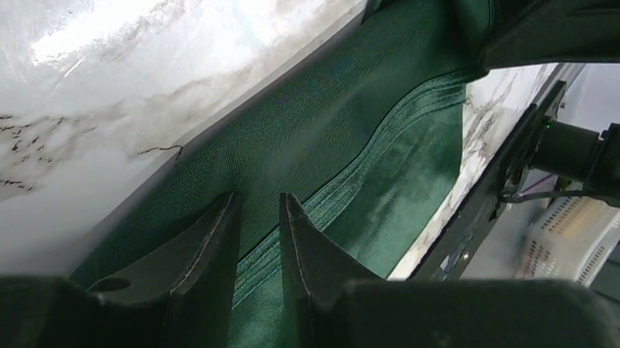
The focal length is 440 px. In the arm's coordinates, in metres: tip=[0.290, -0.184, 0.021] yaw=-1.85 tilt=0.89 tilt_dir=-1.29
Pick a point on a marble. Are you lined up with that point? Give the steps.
Marble: pixel (99, 13)
Going straight down, the gripper lands at: (247, 198)
Gap right in the picture ≈ -0.040 m
Gap up in the picture ≈ 0.067 m
Picture right, in the arm's axes = (cos(yaw), sin(yaw)) = (cos(-1.85), sin(-1.85)) = (-0.276, -0.961)
Picture up, in the arm's axes = (-sin(yaw), cos(yaw)) = (0.961, -0.276)
Move = gap right · picture right + gap up · picture up = -0.040 · (-0.276, -0.961) + 0.067 · (0.961, -0.276) = (0.075, 0.020) m
New position = tip + move = (0.290, -0.184) + (0.075, 0.020) = (0.365, -0.164) m
Length of the move = √(0.075² + 0.020²) = 0.078 m
Lined up (within 0.02 m)? 0.078 ≥ 0.02, so no
